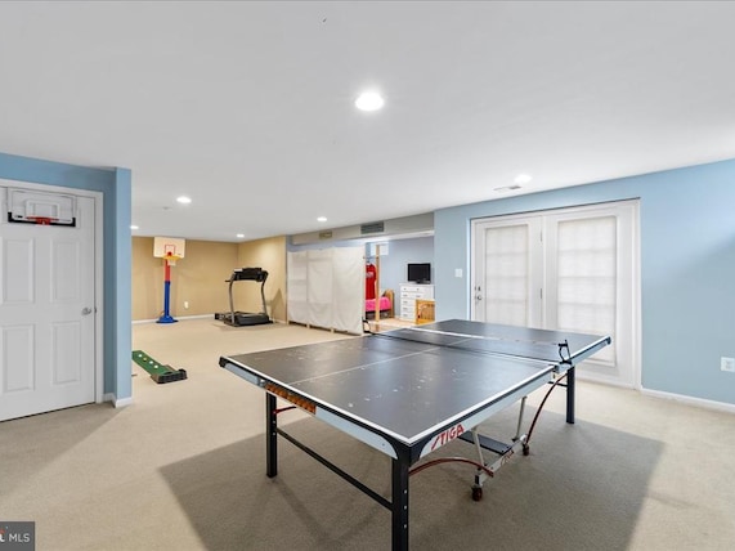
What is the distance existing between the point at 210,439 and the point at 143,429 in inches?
25.7

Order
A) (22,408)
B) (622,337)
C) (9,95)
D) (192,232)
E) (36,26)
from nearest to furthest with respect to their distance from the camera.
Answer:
1. (36,26)
2. (9,95)
3. (22,408)
4. (622,337)
5. (192,232)

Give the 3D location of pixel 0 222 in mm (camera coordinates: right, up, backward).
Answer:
(-3193, 464, -2945)

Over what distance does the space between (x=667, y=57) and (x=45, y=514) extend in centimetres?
393

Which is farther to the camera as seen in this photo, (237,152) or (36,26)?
(237,152)

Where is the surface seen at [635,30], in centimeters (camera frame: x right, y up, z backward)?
(114, 105, -153)

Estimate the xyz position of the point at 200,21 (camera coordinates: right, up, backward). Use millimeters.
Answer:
(-679, 1028, -1394)

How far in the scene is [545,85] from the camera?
1.96 m

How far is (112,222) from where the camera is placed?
3396mm

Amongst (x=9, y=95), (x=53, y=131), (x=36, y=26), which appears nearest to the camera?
(x=36, y=26)

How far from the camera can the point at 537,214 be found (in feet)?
15.1

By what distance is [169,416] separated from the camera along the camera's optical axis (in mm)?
3124

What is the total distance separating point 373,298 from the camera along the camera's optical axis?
8.84 metres

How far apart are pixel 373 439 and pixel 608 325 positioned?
4023mm

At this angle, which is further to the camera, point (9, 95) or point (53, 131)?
point (53, 131)

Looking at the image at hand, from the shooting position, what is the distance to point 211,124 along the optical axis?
2.40m

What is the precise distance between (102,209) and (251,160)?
1.66m

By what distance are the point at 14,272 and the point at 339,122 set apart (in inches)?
124

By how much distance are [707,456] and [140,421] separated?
14.4ft

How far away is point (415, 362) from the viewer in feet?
6.92

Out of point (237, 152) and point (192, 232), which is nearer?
point (237, 152)

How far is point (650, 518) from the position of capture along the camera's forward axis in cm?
189

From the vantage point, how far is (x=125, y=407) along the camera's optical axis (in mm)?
3307
